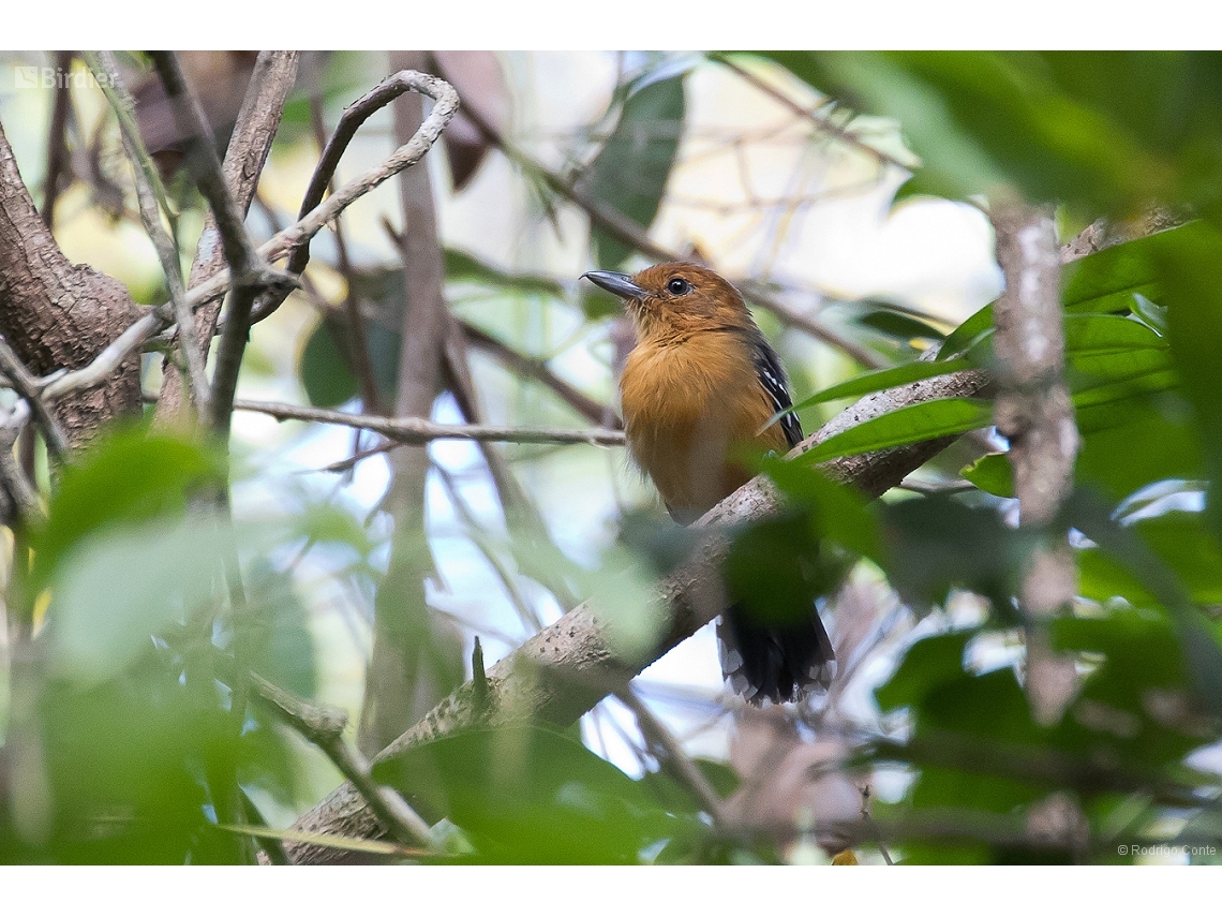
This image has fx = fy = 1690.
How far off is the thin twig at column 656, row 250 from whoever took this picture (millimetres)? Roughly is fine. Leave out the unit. 620
